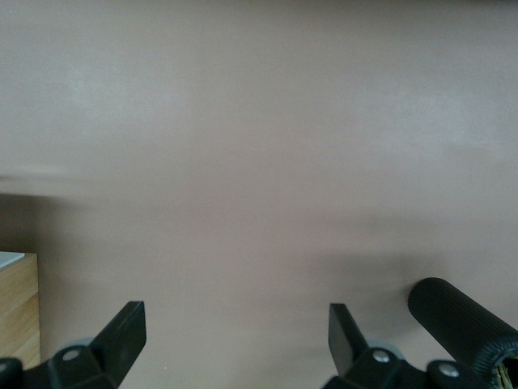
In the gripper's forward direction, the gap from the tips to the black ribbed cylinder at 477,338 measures 259 millimeters.
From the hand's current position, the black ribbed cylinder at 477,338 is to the right.
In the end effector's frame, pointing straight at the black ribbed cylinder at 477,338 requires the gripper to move down.
